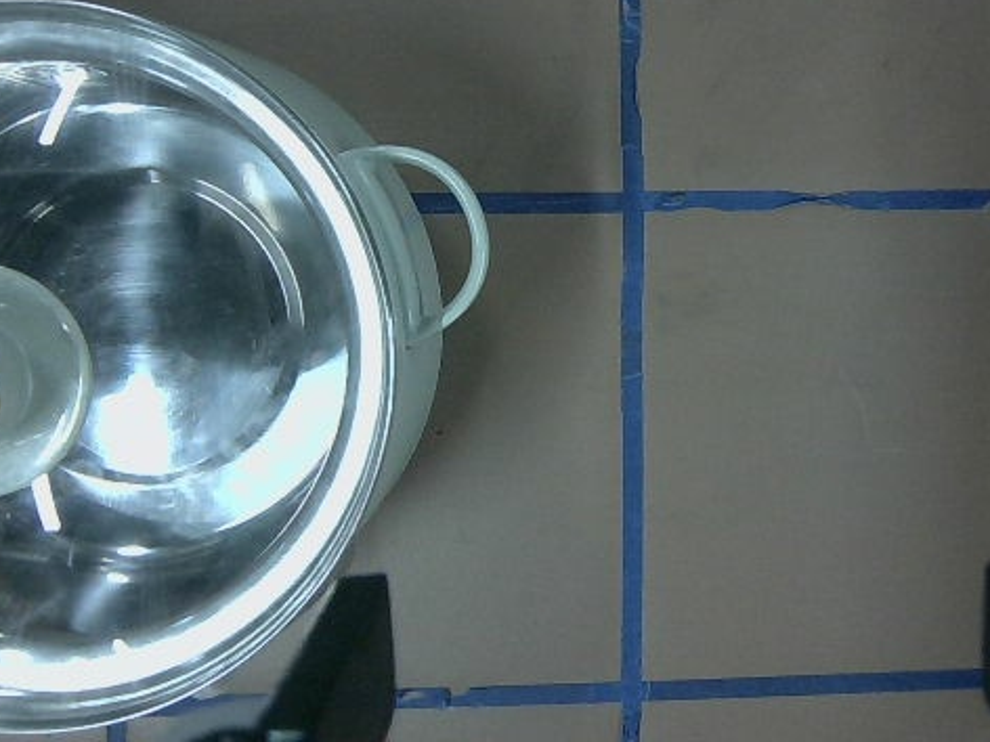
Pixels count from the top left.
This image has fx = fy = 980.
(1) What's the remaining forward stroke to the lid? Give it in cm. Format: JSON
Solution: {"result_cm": 25.8}
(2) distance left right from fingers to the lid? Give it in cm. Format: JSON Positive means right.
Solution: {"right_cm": -20.4}
